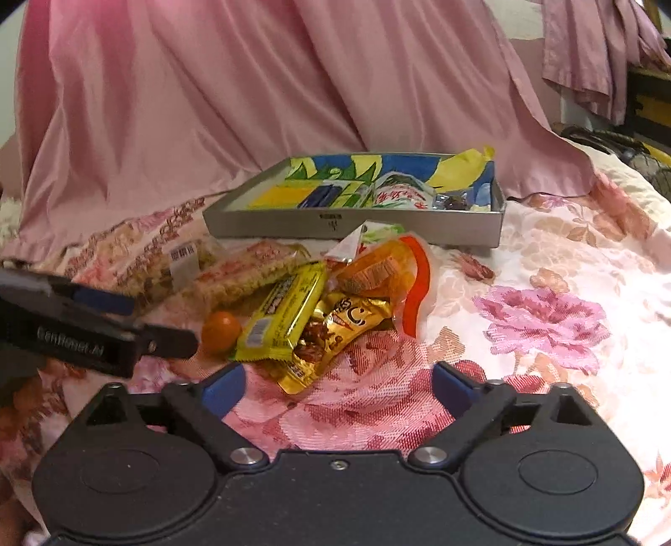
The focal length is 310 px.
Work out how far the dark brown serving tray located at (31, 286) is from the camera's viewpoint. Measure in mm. no dark brown serving tray in this image
So how far away from us is the point at (303, 152) in this picture, in mm? 556 mm
At which pixel can you see any snacks, and how far away, in mm? (308, 308), 231 mm
Give the depth of the tray located at (314, 222) relative to the camera. Measure in mm. 317 mm
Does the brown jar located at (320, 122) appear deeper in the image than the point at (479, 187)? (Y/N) not in frame
